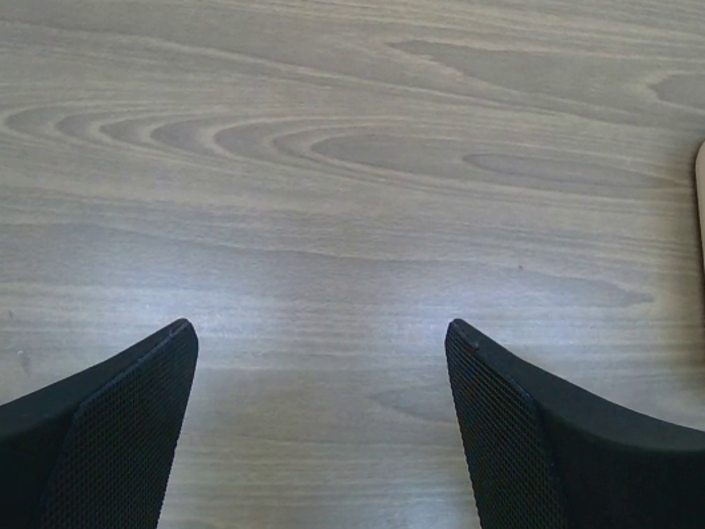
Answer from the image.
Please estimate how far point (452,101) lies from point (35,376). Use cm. ~29 centimeters
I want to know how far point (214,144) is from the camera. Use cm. I'd say 30 centimeters.
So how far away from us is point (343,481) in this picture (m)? Maybe 0.28 meters.
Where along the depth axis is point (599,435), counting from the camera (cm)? Around 7 centimeters.
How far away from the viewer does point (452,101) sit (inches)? The depth is 13 inches.
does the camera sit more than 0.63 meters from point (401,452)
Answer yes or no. no
